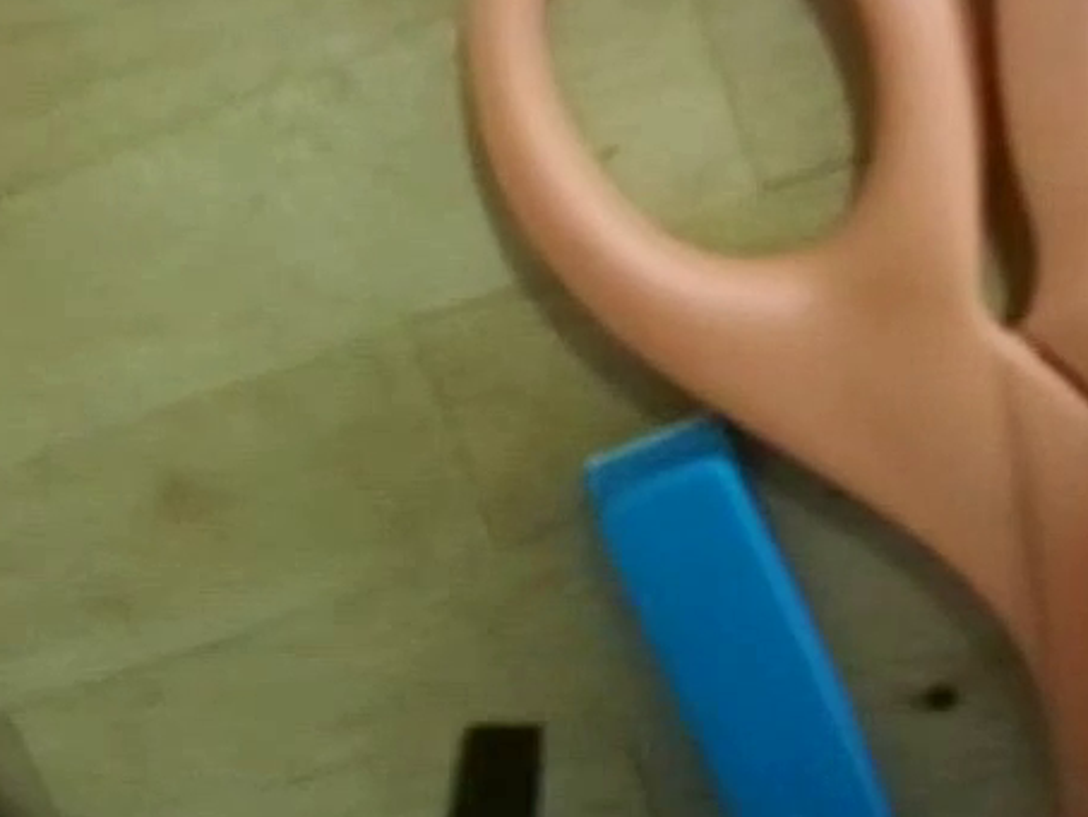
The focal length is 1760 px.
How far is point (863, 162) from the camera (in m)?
0.154
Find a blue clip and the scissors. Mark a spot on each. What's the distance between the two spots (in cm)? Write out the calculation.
Blue clip: at (762, 700), depth ≈ 16.3 cm
Scissors: at (1017, 436), depth ≈ 15.4 cm
Difference in the image plane ≈ 3.2 cm
Depth difference = 16.3 - 15.4 = 0.9 cm
Total distance = √(difference in the image plane² + depth difference²) = √(3.2² + 0.9²) = 3.3 cm
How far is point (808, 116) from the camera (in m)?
0.154
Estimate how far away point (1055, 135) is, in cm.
14.7
